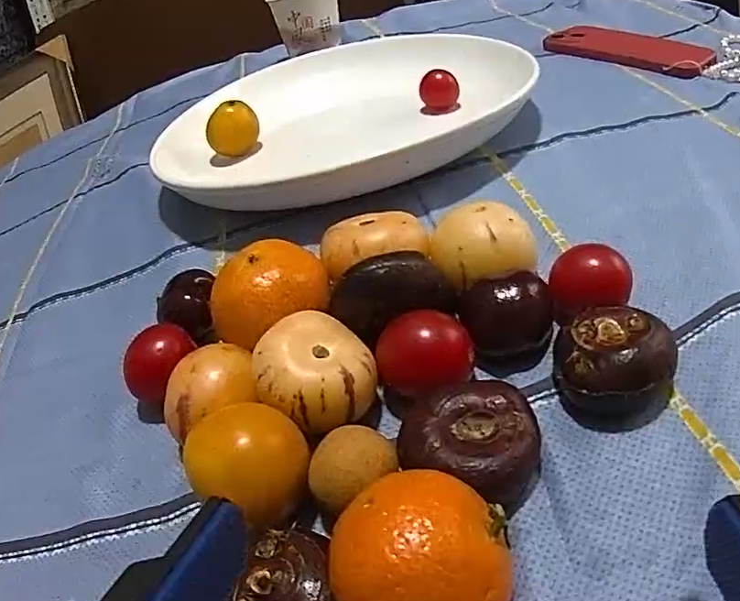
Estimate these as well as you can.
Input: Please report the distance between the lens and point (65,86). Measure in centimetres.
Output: 113.9 cm
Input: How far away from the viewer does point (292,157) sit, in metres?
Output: 0.354 m
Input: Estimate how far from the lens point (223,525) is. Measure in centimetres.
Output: 10.3 cm
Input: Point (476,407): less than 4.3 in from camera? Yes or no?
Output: no
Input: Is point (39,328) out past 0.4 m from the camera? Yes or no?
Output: no
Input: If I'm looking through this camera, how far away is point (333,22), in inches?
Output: 20.4 in
